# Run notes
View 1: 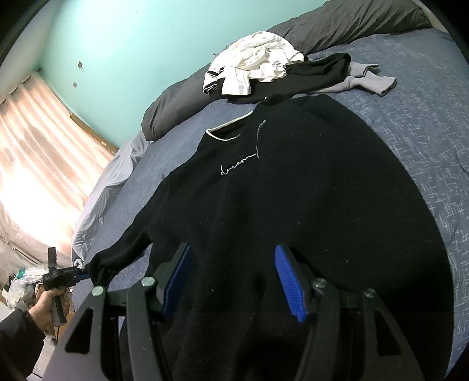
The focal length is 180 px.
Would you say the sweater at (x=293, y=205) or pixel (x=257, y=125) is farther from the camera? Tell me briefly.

Looking at the sweater at (x=293, y=205) and pixel (x=257, y=125), the one further back is pixel (x=257, y=125).

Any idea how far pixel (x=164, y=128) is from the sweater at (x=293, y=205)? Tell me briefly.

The sweater at (x=293, y=205) lies at a distance from pixel (x=164, y=128) of about 106 cm.

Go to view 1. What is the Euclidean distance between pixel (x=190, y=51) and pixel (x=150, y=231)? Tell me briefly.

The Euclidean distance from pixel (x=190, y=51) to pixel (x=150, y=231) measures 110 cm.

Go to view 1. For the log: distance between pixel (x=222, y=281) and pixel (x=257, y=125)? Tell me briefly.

A string stretched from pixel (x=222, y=281) to pixel (x=257, y=125) would measure 21 cm.

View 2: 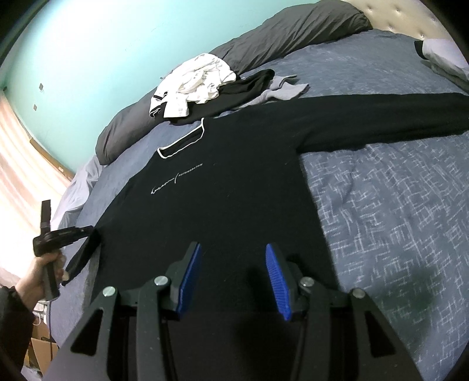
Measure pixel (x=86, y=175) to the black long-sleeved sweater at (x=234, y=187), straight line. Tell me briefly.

Straight-line distance, pixel (x=86, y=175) to the black long-sleeved sweater at (x=234, y=187): 137 cm.

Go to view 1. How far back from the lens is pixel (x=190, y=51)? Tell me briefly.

The distance from the camera to pixel (x=190, y=51) is 80 cm.

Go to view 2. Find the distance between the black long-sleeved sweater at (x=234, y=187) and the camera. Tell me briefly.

In camera coordinates, the black long-sleeved sweater at (x=234, y=187) has a depth of 22 cm.

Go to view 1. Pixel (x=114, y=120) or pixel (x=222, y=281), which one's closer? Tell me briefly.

The nearer to the camera, of pixel (x=222, y=281) and pixel (x=114, y=120), is pixel (x=222, y=281).

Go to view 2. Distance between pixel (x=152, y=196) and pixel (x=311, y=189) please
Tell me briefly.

Pixel (x=311, y=189) lies at a distance from pixel (x=152, y=196) of about 29 cm.

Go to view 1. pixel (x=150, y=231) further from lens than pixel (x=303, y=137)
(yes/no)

Yes.

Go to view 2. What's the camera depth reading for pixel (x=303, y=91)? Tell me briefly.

Measured from the camera, pixel (x=303, y=91) is 31 cm away.

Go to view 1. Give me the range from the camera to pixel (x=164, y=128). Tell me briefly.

From the lens, pixel (x=164, y=128) is about 98 cm away.

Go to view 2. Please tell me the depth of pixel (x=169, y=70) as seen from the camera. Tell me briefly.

From where the picture was taken, pixel (x=169, y=70) is about 86 cm away.

